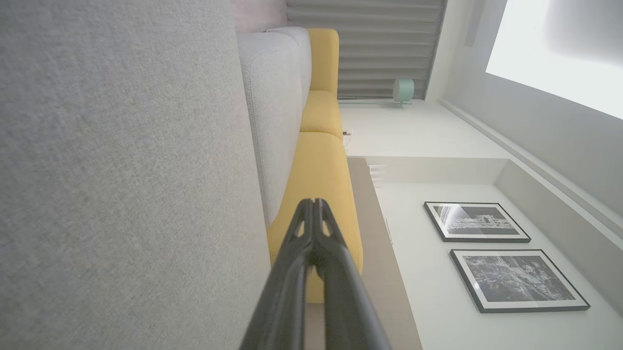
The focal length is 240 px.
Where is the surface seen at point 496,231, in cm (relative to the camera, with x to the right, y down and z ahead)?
(131.4, 32.9, 164.5)

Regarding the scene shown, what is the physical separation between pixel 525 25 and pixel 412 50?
1.405m

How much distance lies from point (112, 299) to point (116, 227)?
46 millimetres

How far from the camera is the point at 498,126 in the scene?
2.524 m

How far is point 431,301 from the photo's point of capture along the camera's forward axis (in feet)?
4.117

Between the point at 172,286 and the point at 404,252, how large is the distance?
1.572 meters

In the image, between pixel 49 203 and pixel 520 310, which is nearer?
pixel 49 203

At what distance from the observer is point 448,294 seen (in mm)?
1284

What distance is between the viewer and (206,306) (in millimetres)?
253

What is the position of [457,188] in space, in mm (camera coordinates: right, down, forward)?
(1349, 28, 2166)

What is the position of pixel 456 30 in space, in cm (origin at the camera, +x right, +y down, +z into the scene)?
(198.3, -211.7, 315.2)

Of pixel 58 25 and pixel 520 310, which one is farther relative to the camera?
pixel 520 310

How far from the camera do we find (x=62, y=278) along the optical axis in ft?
0.380

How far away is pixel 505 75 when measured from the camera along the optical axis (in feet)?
7.851

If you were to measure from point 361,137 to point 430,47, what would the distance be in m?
2.093

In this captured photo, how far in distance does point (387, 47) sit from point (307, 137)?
8.546 feet

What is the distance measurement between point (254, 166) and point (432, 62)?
393.8 cm

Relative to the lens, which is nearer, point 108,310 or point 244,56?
point 108,310

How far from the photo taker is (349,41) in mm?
3287

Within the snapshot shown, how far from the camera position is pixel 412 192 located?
2.114m

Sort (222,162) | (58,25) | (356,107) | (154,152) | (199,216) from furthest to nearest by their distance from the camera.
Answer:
(356,107), (222,162), (199,216), (154,152), (58,25)

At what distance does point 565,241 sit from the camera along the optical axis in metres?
1.527

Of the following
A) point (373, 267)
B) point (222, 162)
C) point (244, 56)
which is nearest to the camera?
point (222, 162)
